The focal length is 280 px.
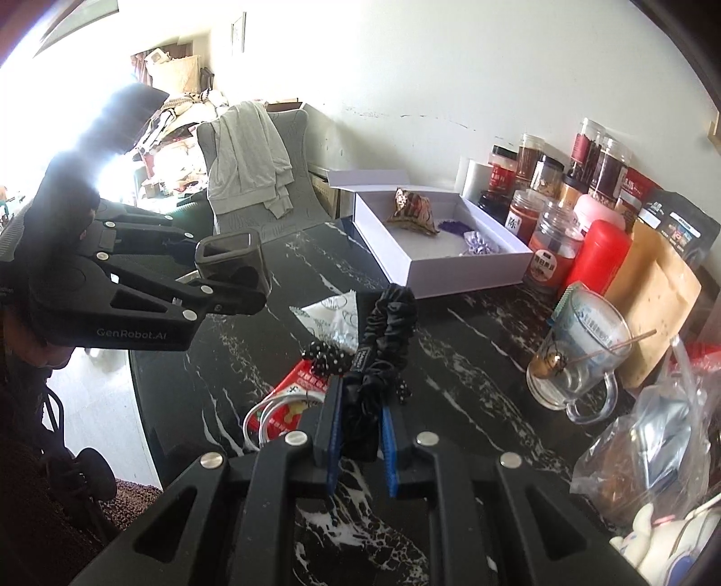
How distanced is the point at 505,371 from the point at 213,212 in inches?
39.40

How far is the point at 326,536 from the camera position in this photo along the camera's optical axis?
0.16 m

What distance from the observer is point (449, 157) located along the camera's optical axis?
0.67 m

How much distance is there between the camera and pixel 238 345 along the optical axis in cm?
28.4

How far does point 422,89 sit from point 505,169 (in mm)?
372

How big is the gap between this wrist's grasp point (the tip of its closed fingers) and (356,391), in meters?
0.03

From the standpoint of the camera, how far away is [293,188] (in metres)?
1.03

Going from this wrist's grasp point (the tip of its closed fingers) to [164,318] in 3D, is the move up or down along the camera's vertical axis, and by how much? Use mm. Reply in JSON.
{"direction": "up", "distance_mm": 33}

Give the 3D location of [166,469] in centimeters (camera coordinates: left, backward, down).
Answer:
(17.2, -17.2, 14.4)

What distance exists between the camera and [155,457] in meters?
0.18

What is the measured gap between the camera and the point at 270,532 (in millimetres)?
40

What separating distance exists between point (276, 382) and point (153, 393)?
145 mm

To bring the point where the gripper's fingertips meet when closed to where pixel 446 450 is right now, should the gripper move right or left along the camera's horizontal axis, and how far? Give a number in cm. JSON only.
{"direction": "right", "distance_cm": 2.3}

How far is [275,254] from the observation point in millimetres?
417

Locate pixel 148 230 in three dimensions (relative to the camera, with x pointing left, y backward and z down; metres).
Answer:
(0.135, -0.134, -0.051)

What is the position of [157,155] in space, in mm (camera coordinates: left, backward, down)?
(1680, -1577, -1289)

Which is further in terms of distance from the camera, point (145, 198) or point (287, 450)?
point (145, 198)

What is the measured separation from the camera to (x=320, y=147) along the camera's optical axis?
108.5 cm

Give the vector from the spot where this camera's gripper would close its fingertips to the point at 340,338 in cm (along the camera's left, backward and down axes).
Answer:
(1.7, -11.0, -1.1)

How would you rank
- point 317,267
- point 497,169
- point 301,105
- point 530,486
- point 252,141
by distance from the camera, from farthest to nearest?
1. point 301,105
2. point 252,141
3. point 497,169
4. point 317,267
5. point 530,486

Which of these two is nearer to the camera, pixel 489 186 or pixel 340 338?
pixel 340 338

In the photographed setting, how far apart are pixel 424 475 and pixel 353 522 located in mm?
158

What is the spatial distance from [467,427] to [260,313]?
0.863 ft

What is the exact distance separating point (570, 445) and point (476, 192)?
0.51m

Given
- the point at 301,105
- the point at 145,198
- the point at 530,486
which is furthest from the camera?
the point at 145,198

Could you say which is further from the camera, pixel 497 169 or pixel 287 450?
pixel 497 169

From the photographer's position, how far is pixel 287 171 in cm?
97.9
